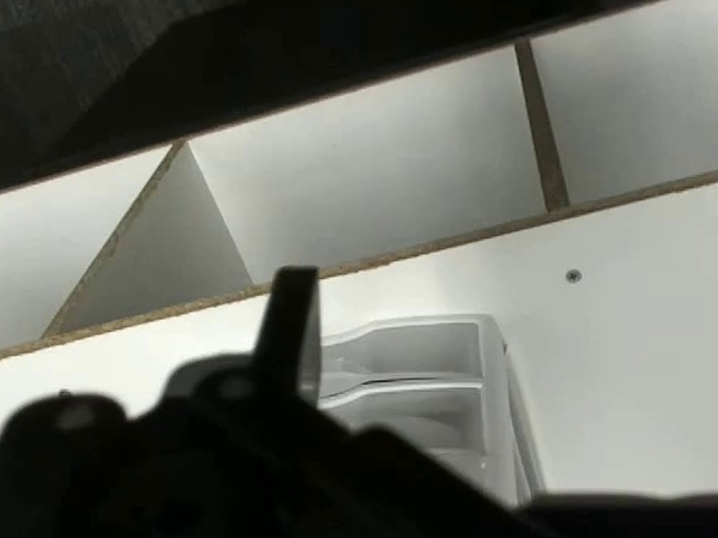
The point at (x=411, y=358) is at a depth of 44.5 cm.
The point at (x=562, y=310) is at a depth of 46.0 cm.
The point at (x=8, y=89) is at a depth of 131.2 cm.
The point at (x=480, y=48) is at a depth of 69.9 cm.
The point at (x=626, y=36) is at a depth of 67.9 cm.
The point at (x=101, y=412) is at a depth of 11.1 cm.
